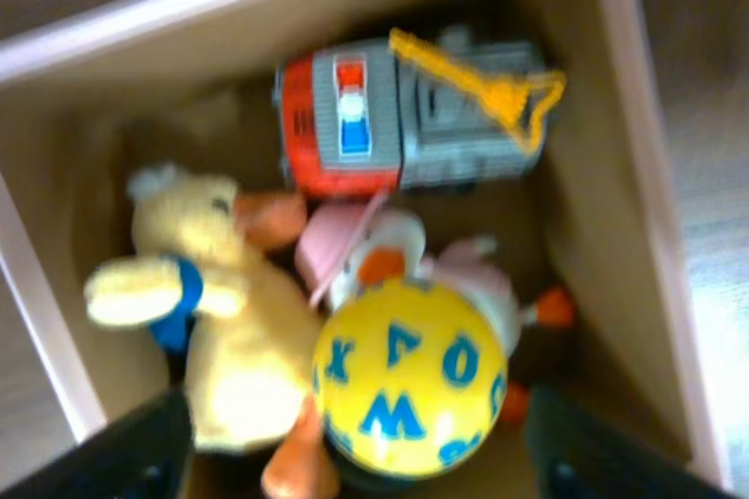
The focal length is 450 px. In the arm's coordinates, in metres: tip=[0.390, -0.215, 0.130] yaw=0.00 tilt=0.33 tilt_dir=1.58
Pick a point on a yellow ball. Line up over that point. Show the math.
Yellow ball: pixel (411, 366)
Spot straight below the gripper: (359, 344)
Error right in the picture ≈ 0.015 m
Error up in the picture ≈ -0.004 m
Picture right, in the arm's axes = (cos(yaw), sin(yaw)) = (cos(0.00), sin(0.00)) = (1.000, 0.000)
Picture up, in the arm's axes = (-sin(yaw), cos(yaw)) = (0.000, 1.000)
Move = error right × picture right + error up × picture up = 0.015 × (1.000, 0.000) + (-0.004) × (0.000, 1.000) = (0.015, -0.004) m
Target = tip + move = (0.390, -0.215) + (0.015, -0.004) = (0.405, -0.219) m
Length of the move = √(0.015² + (-0.004)²) = 0.016 m
Lined up before the move (within 0.02 m)? 0.016 < 0.02, so yes
